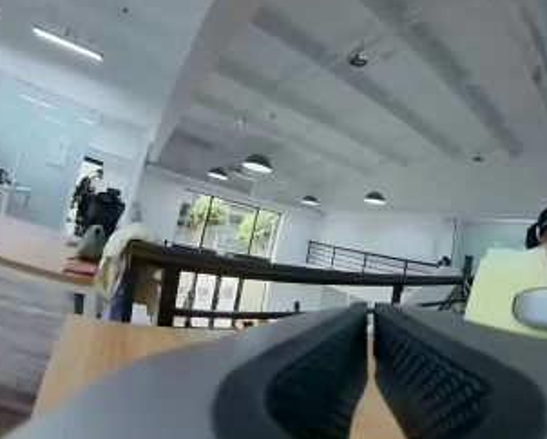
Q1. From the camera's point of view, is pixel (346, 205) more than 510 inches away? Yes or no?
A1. no

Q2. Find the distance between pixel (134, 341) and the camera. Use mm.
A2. approx. 822 millimetres

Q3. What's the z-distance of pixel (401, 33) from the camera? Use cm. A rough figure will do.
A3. approx. 227 centimetres

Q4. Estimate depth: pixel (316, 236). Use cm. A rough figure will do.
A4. approx. 711 centimetres

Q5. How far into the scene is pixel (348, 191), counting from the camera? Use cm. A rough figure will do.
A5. approx. 709 centimetres

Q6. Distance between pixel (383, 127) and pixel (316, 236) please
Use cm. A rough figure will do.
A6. approx. 336 centimetres

